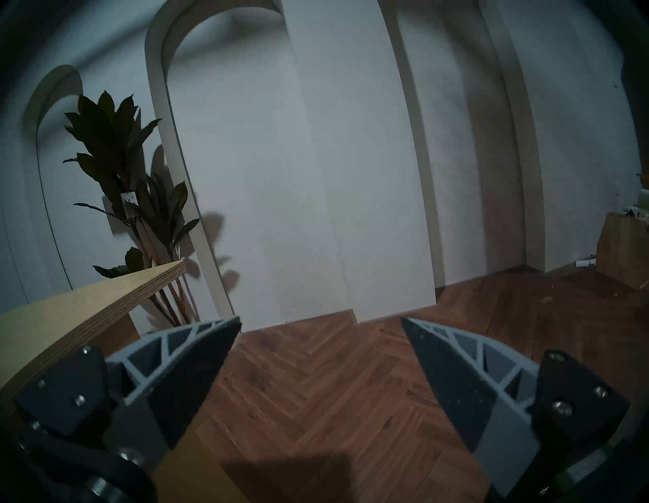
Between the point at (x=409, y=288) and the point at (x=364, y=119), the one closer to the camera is the point at (x=364, y=119).
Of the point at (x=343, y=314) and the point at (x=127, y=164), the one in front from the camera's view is the point at (x=127, y=164).
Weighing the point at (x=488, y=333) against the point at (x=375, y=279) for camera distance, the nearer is the point at (x=488, y=333).
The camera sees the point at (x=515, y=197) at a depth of 1.48 m.
